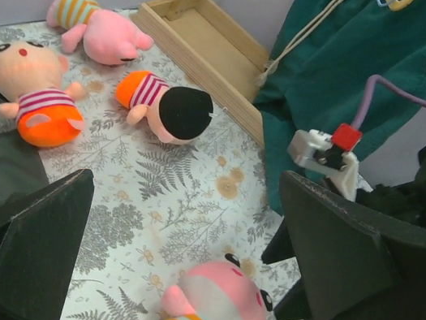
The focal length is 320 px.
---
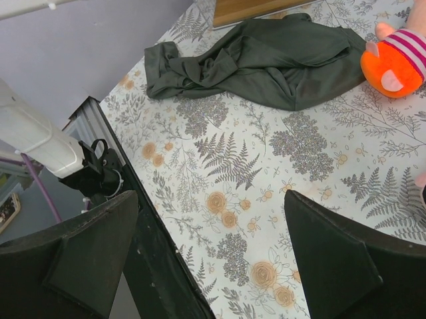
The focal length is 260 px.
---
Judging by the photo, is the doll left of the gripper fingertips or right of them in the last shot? Right
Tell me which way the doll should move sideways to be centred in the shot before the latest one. Right
